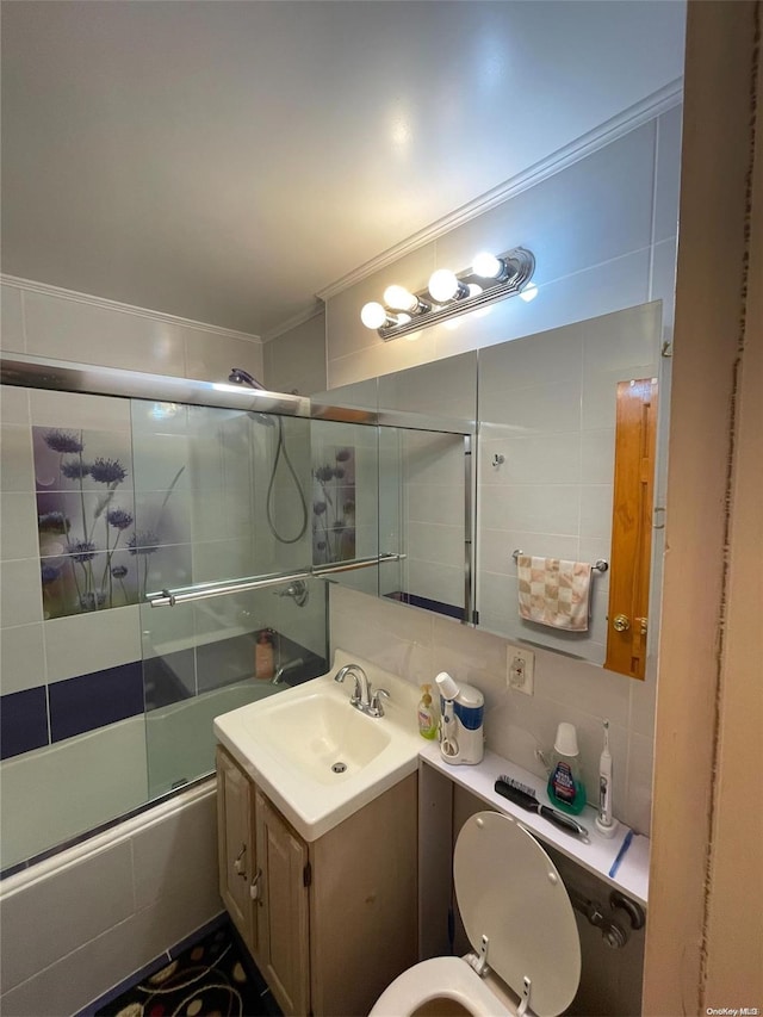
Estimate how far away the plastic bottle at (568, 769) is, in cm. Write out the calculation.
Edge pixels: (561, 722), (575, 815)
Actual span across the view ≈ 23.0 cm
Span in the image = sqrt((575 - 561)^2 + (815 - 722)^2) = 94 px
Focal length ≈ 400 px
Distance from the camera = focal length * actual span / span in the image = 400 * 23.0 / 94 = 97.9 cm
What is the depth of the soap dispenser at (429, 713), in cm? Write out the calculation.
Edge pixels: (425, 684), (429, 740)
Actual span across the view ≈ 18.0 cm
Span in the image = sqrt((429 - 425)^2 + (740 - 684)^2) = 56 px
Distance from the camera = focal length * actual span / span in the image = 400 * 18.0 / 56 = 128.6 cm
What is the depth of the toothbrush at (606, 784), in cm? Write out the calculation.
Edge pixels: (606, 721), (605, 834)
Actual span across the view ≈ 25.6 cm
Span in the image = sqrt((606 - 605)^2 + (834 - 721)^2) = 113 px
Distance from the camera = focal length * actual span / span in the image = 400 * 25.6 / 113 = 90.6 cm
